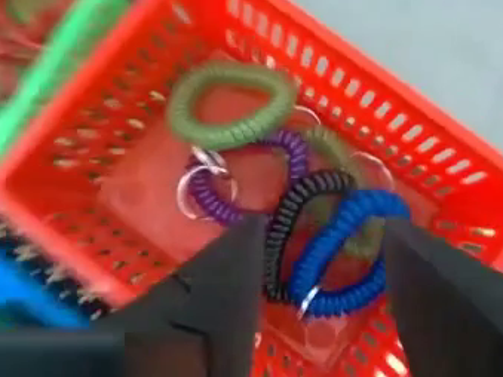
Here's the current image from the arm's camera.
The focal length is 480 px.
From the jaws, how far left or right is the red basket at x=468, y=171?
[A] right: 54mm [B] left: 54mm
[A] right: 54mm
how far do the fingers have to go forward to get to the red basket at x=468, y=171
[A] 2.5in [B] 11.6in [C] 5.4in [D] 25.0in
[A] 2.5in
